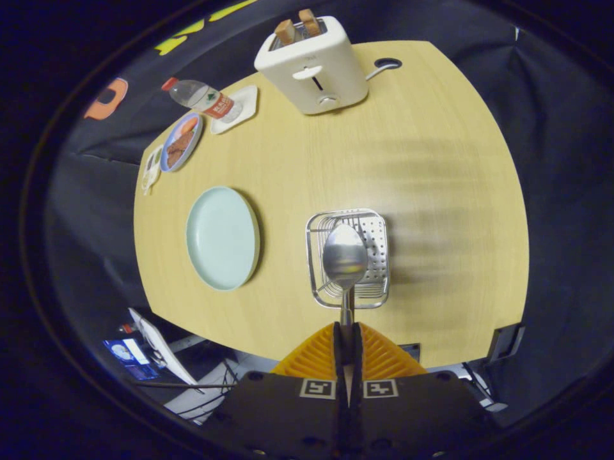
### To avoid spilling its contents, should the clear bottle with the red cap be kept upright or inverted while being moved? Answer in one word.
Upright

### Find the depth of point x=255, y=170. I need it in centimeters.
Approximately 35.6 centimeters.

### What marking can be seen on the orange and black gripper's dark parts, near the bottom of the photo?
Black-and-white square markers

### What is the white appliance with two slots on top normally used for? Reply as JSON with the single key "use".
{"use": "toasting bread"}

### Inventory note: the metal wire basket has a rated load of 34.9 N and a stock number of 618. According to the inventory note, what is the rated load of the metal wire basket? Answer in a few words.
34.9 N

### Need the camera-distance difference: the smooth glossy plate at pixel x=222, y=237 minus the light wood-grain table at pixel x=423, y=167. I need it in centimeters.
Approximately 13.7 centimeters.

